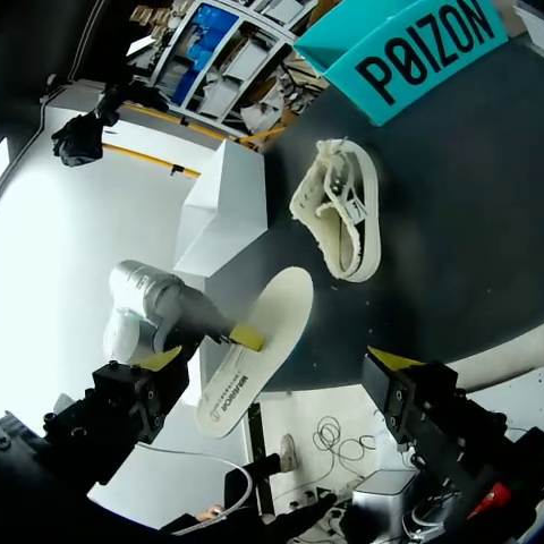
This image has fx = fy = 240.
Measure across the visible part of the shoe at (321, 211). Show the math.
Physical size ≈ 13.2 cm
Edge pixels: (291, 213), (378, 209)
Size in the image = √((378 − 291)² + (213 − 209)²) = 87 px
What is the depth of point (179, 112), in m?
1.88
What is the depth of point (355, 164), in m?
0.34
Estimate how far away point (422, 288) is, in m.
0.27
